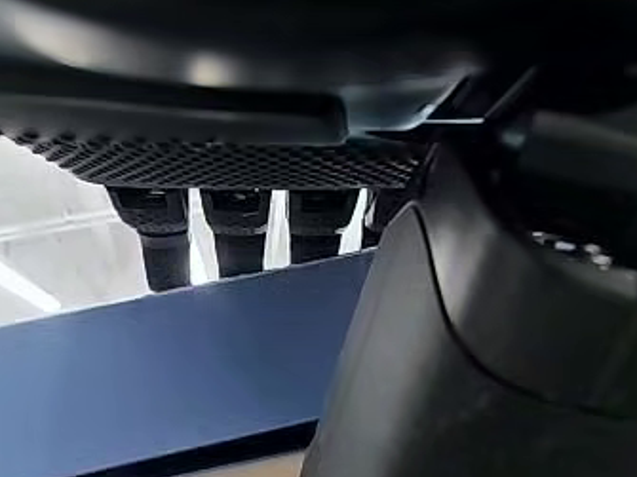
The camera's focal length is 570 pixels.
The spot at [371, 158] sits 8.7 centimeters from the camera.
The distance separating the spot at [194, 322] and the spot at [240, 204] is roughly 2.9 centimeters.
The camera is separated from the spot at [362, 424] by 6.0 centimeters.
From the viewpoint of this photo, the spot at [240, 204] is 12.7 centimeters away.
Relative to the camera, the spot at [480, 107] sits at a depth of 5.8 centimeters.
